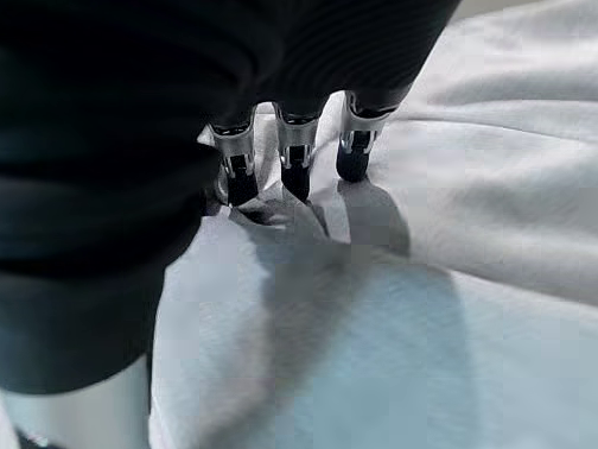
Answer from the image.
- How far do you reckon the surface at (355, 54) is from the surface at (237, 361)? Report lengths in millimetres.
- 106 millimetres
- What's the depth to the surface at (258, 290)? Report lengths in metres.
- 0.15 metres
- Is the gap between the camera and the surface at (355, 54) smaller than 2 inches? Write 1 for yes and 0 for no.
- 0
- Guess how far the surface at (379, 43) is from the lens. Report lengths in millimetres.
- 84 millimetres
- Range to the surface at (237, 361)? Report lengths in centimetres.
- 13 centimetres
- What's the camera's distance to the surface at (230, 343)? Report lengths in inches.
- 5 inches
